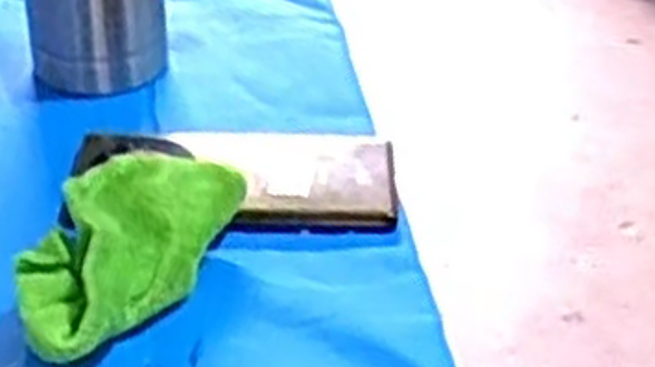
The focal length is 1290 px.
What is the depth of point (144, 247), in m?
0.548
